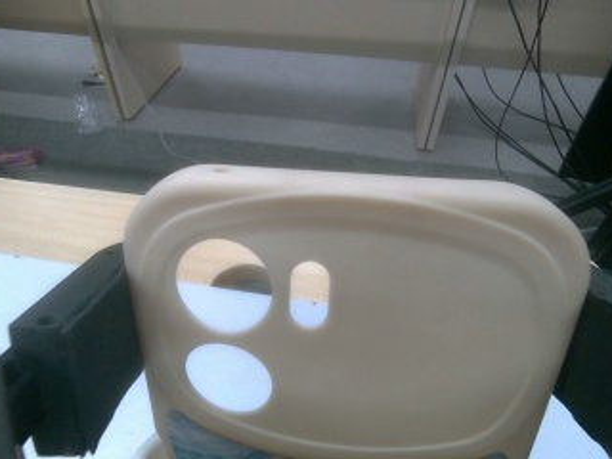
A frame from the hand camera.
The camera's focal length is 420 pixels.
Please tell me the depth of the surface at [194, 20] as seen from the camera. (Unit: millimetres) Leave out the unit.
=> 1376
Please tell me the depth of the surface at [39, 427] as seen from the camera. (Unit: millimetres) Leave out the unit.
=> 66
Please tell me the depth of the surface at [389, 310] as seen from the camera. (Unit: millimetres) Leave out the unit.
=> 75
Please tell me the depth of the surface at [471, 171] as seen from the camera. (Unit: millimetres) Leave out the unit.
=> 1489
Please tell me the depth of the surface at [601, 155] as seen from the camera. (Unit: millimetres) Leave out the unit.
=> 1113
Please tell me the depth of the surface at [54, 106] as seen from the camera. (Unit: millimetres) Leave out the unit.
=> 1719
